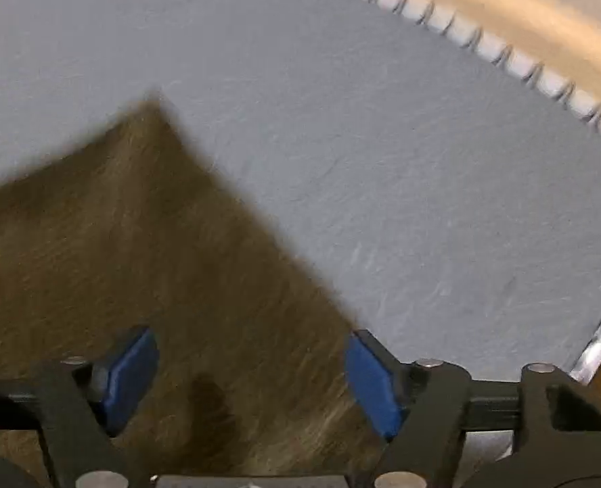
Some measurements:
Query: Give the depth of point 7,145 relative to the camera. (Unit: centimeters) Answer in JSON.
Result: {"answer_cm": 35.3}
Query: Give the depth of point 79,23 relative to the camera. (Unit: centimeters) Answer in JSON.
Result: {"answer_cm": 49.0}
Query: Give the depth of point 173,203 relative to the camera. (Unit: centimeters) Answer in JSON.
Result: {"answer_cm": 26.4}
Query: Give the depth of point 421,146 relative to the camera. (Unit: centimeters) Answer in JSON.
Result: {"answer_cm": 33.0}
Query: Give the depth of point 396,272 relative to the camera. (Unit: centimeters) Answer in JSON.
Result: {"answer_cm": 26.3}
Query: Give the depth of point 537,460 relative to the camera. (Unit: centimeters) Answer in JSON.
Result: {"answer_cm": 6.3}
